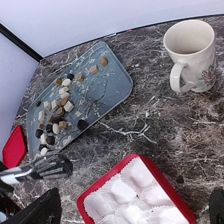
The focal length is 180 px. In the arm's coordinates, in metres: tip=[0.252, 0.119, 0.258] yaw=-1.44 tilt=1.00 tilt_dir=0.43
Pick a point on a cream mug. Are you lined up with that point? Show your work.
Cream mug: pixel (191, 55)
Spot straight below the gripper: (192, 196)
Gap right in the picture ≈ 0.047 m
Gap up in the picture ≈ 0.204 m
Picture right, in the arm's axes = (cos(yaw), sin(yaw)) = (cos(-1.44), sin(-1.44)) = (0.130, -0.991)
Picture up, in the arm's axes = (-sin(yaw), cos(yaw)) = (0.991, 0.130)
Move = gap right · picture right + gap up · picture up = 0.047 · (0.130, -0.991) + 0.204 · (0.991, 0.130) = (0.208, -0.020) m
Target = tip + move = (0.252, 0.119) + (0.208, -0.020) = (0.460, 0.099) m
Length of the move = √(0.208² + (-0.020)²) = 0.209 m
Lined up (within 0.02 m)? 0.209 ≥ 0.02, so no
